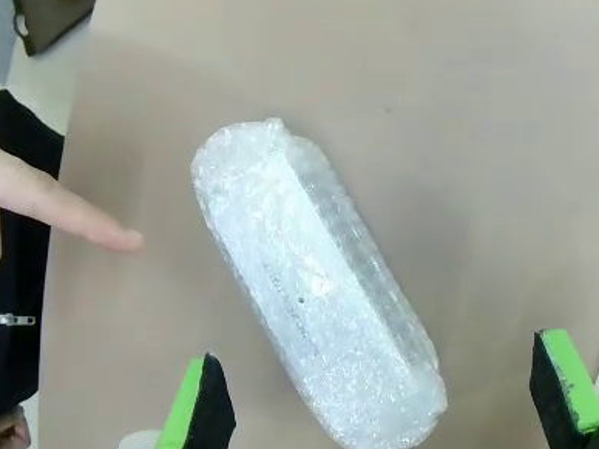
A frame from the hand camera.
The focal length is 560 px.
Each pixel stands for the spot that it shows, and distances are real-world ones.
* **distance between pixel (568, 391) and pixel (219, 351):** 0.264 m
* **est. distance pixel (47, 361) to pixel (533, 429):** 0.342 m
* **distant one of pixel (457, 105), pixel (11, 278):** pixel (11, 278)
